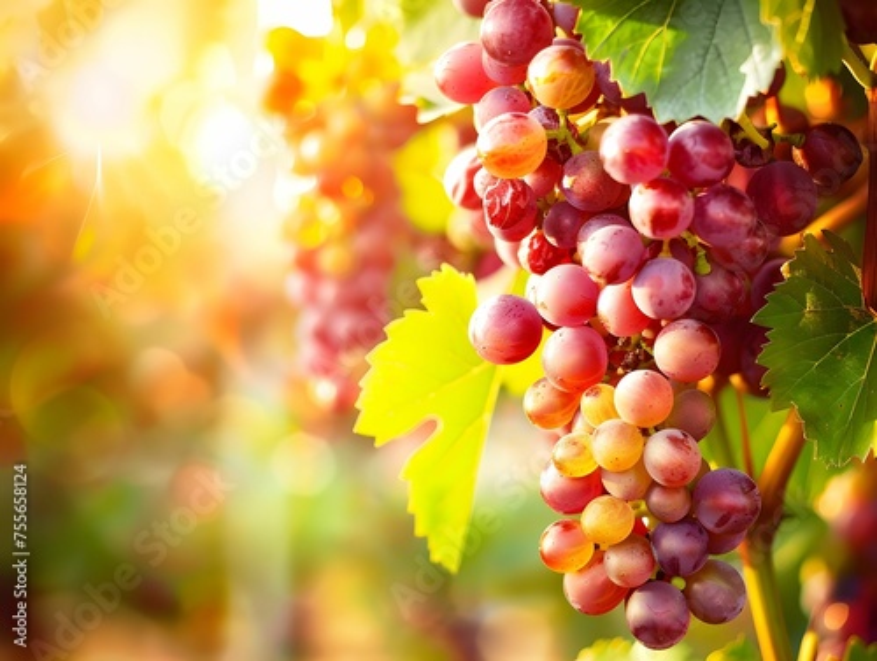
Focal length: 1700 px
Operator: Looking at the picture, what's the actual width of the yellow-green grape at pixel (616,446)?
Robot: 1.3 cm
Operator: Judging by the image, how wide do you think the grape bunch at pixel (344,207) is?
A) 7.8 cm B) 11.0 cm
Robot: A)
Operator: The pink grape at pixel (506,328) or the green grape leaf at pixel (442,398): which one is nearer the camera?
A) the green grape leaf B) the pink grape
Robot: B)
